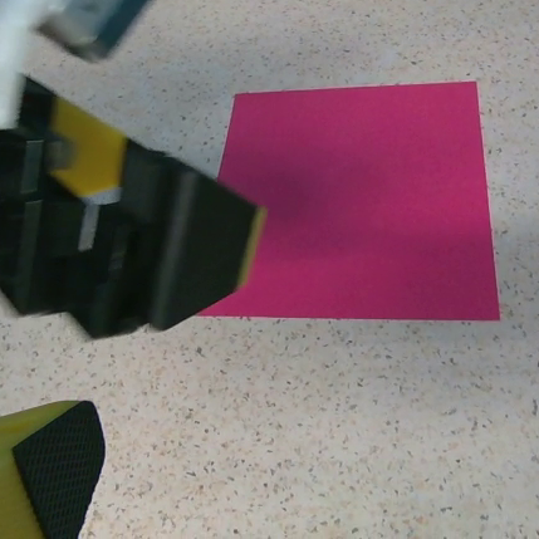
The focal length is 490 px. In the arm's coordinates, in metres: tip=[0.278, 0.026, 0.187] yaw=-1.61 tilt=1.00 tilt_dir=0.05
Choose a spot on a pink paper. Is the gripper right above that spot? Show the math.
Pink paper: at (368, 177)
Spot straight below the gripper: (384, 493)
Gap right in the picture: about 0.000 m
Gap up in the picture: about 0.197 m
Picture right, in the arm's axes = (cos(yaw), sin(yaw)) = (cos(-1.61), sin(-1.61)) = (-0.039, -0.999)
Picture up, in the arm's axes = (-sin(yaw), cos(yaw)) = (0.999, -0.039)
Move = gap right * picture right + gap up * picture up = 0.000 * (-0.039, -0.999) + 0.197 * (0.999, -0.039) = (0.197, -0.008) m
New position = tip + move = (0.278, 0.026) + (0.197, -0.008) = (0.475, 0.018) m
Distance to move = sqrt(0.197^2 + (-0.008)^2) = 0.197 m
Lined up (within 0.02 m)? 0.197 >= 0.02, so no
